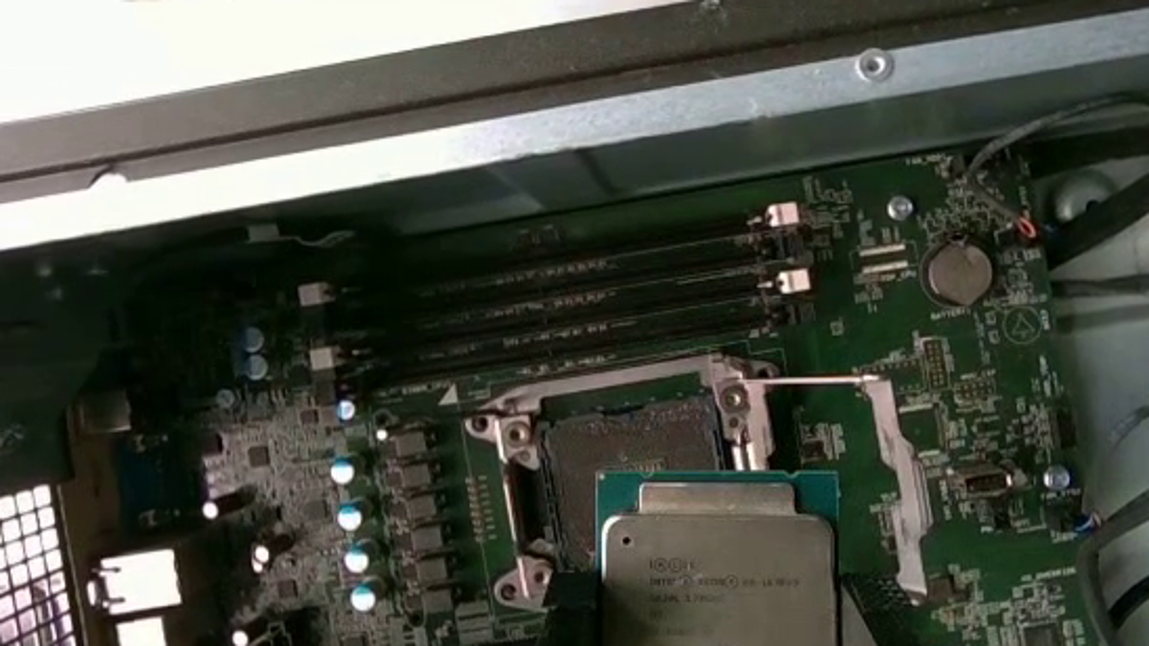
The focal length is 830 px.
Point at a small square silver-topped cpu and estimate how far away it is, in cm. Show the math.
Location: (720, 607)
Opposite edges: (604, 618), (835, 618)
Span in pixels = 835 - 604 = 231 px
True span ≈ 4.0 cm
Distance = focal length × true span / span in pixels = 830 × 4.0 / 231 = 14.4 cm
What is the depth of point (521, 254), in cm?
27.1
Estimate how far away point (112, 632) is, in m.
0.244
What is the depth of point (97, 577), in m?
0.243
